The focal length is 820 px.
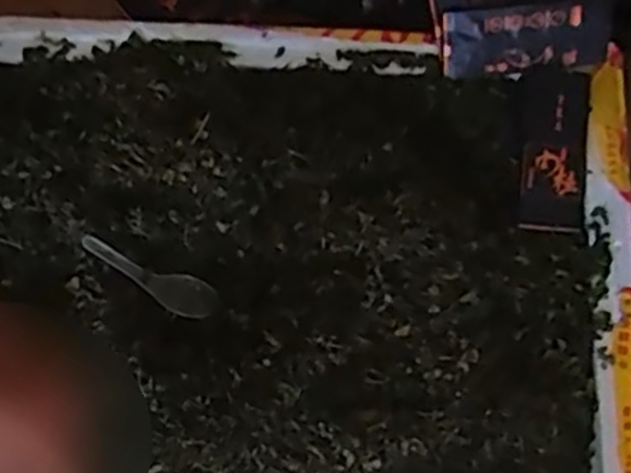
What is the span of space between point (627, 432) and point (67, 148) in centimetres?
49.2

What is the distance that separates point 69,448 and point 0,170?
0.359 metres

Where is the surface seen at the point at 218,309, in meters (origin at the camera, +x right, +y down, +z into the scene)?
(-0.076, 0.057, 0.634)

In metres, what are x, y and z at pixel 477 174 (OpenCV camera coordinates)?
(0.134, -0.050, 0.702)

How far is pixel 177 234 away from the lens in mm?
658

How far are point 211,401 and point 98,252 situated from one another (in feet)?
0.483

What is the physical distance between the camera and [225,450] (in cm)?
57.0

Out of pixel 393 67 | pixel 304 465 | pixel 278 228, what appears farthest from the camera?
pixel 393 67

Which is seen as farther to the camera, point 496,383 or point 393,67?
point 393,67

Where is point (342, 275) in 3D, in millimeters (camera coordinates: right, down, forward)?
(20, 31, 634)

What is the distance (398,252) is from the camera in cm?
63.5

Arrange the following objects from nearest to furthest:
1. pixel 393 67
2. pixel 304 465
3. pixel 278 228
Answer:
1. pixel 304 465
2. pixel 278 228
3. pixel 393 67

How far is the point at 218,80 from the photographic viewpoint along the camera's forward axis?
682 mm

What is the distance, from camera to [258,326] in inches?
24.26

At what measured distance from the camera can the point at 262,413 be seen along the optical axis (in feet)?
1.895

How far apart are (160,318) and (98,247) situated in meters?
0.072

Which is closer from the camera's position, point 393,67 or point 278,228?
point 278,228

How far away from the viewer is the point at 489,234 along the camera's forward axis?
0.681m

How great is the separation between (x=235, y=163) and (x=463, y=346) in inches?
8.96

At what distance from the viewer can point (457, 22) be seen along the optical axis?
697mm

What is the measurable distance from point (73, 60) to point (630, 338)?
19.76 inches

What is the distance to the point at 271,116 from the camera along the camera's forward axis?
2.185ft

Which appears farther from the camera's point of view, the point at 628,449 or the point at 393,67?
the point at 393,67
